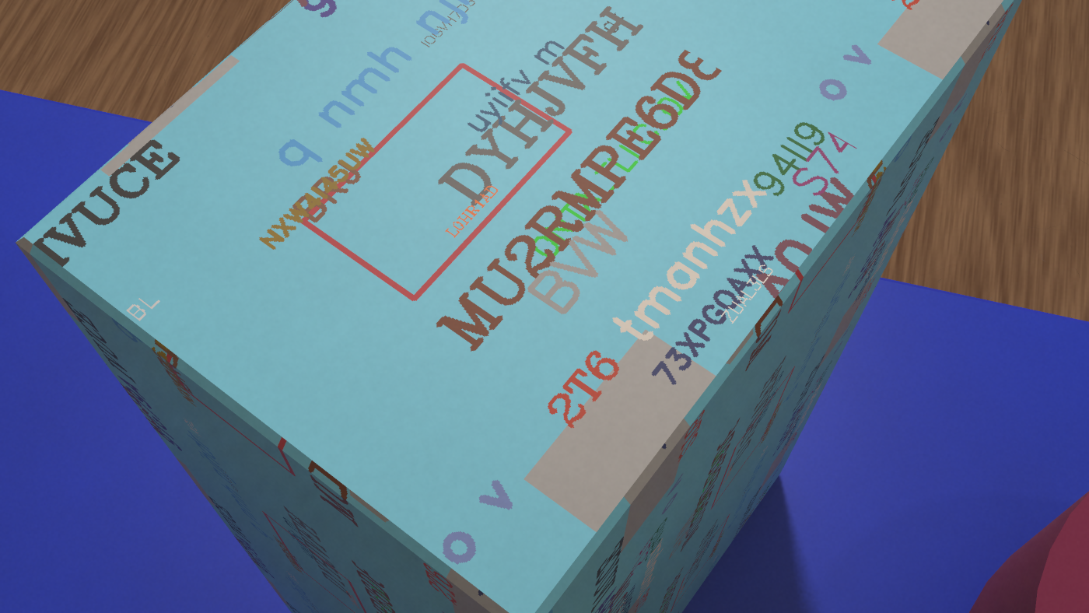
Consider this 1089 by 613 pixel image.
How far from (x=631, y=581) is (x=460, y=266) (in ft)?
0.159

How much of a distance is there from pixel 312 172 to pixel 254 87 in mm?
13

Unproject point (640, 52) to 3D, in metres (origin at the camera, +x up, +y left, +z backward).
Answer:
(0.027, -0.010, -0.129)

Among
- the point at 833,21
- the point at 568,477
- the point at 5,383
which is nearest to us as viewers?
the point at 568,477

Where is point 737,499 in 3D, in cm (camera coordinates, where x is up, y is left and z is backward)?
(-3.5, -3.5, -21.3)

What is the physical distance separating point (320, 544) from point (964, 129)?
117.2 cm

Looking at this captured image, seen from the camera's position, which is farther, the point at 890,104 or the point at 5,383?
the point at 5,383

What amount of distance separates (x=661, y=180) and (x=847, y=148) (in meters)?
0.020

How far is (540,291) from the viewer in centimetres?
11.5

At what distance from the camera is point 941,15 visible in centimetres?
13.2

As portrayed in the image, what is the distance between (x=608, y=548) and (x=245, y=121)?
0.058 meters

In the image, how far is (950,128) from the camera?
0.156m

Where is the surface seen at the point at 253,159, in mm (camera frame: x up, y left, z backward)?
(15, 30, -122)

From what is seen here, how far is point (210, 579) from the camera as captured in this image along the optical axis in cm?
27.0

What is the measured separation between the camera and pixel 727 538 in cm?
25.3

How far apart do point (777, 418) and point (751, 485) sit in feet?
0.127

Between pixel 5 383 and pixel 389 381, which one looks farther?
pixel 5 383

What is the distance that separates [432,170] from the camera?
122mm

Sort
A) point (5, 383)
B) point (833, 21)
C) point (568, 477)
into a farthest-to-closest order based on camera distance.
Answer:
point (5, 383) → point (833, 21) → point (568, 477)

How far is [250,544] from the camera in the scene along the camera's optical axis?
0.195 meters

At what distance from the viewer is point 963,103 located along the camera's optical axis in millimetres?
152

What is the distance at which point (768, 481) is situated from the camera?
0.855 feet

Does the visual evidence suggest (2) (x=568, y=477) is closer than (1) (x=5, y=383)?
Yes
